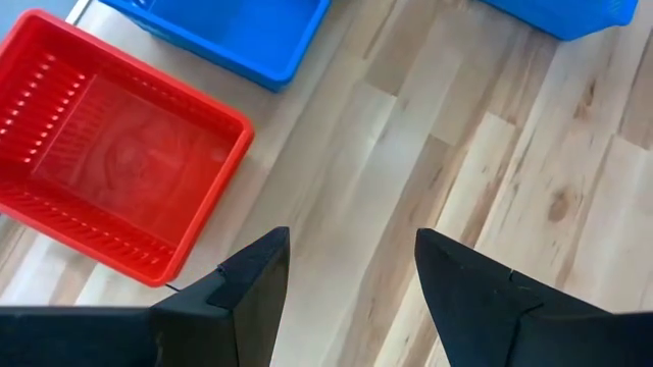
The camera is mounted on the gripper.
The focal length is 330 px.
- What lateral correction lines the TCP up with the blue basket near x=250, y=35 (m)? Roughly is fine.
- left: 0.08 metres
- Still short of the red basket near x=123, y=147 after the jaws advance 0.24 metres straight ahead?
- no
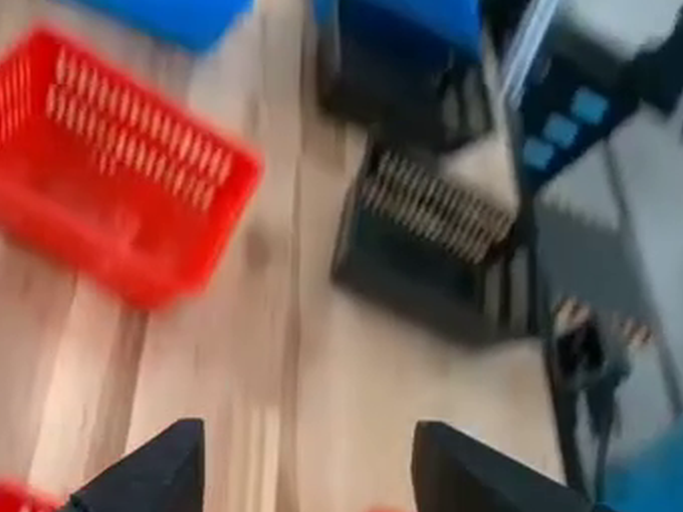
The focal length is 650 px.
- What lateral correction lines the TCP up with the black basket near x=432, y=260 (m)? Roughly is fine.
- right: 0.12 metres
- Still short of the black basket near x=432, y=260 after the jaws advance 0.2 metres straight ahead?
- yes
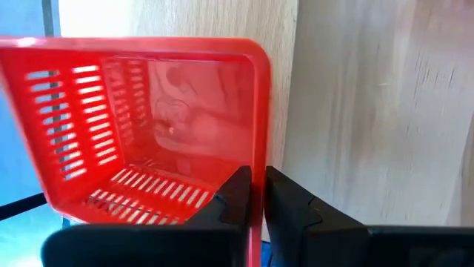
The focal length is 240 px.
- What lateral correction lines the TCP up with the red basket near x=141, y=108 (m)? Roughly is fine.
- left: 0.08 metres
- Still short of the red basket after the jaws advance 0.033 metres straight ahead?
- yes
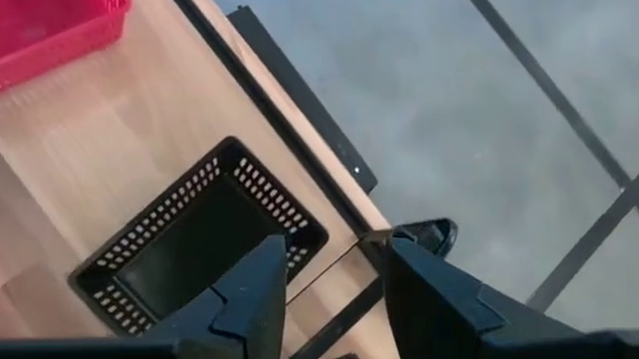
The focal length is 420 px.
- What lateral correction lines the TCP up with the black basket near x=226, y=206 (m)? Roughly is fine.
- left: 0.07 metres
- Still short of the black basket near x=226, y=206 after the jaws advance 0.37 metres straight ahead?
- no
